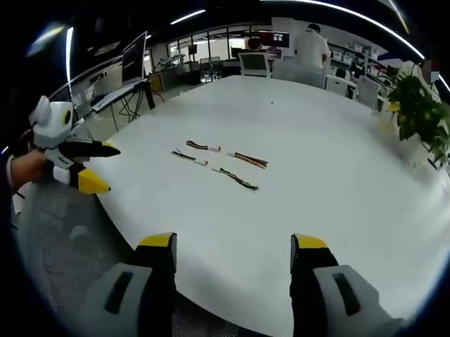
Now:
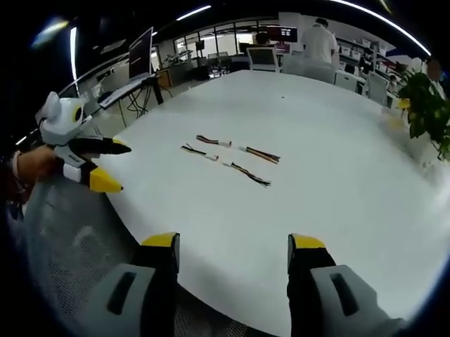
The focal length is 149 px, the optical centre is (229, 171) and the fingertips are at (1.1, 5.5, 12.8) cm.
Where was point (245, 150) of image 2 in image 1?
[233, 155]
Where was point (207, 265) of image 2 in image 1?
[204, 268]
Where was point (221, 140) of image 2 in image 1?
[210, 145]
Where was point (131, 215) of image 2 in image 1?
[122, 217]
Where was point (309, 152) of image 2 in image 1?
[298, 157]
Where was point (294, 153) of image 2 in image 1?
[283, 158]
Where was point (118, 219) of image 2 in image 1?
[109, 221]
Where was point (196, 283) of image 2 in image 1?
[192, 286]
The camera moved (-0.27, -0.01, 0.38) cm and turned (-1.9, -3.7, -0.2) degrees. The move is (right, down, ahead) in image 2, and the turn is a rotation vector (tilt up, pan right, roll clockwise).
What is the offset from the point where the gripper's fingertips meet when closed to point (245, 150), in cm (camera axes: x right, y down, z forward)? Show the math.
Match in image 1: (233, 155)
Lens distortion: small
With the camera's turn undone = (233, 155) rotated by (1.9, 3.7, 0.2) degrees = (243, 150)
Parallax in x = 243 - 245 = -2 px, too small to triangulate
Depth by eye ≈ 29.0 cm
Right of the camera ≈ 3.0 cm
Down from the camera ≈ -4.2 cm
From the fingertips = (right, down, depth) - fingertips = (3.0, -4.2, 29.0) - (1.1, 5.5, 12.8) = (1.9, -9.7, 16.2) cm
Would the fingertips close on that exact spot? no
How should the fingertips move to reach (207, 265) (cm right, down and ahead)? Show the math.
Match in image 1: (204, 268)
Lens distortion: too large to triangulate
Depth by eye ≈ 15.2 cm
Right of the camera ≈ -2.7 cm
Down from the camera ≈ 11.3 cm
From the fingertips = (right, down, depth) - fingertips = (-2.7, 11.3, 15.2) - (1.1, 5.5, 12.8) = (-3.8, 5.8, 2.4) cm
Would the fingertips close on that exact spot? no
